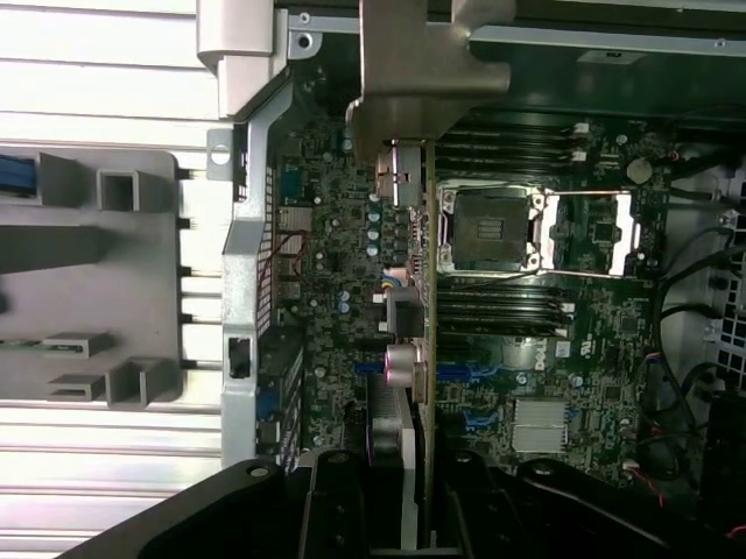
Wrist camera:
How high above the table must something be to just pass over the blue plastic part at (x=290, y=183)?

approx. 2.7cm

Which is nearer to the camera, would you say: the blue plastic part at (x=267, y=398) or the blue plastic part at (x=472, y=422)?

the blue plastic part at (x=267, y=398)

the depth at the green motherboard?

approx. 37.7cm

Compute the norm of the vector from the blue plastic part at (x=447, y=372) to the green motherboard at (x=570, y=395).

approx. 10.5cm

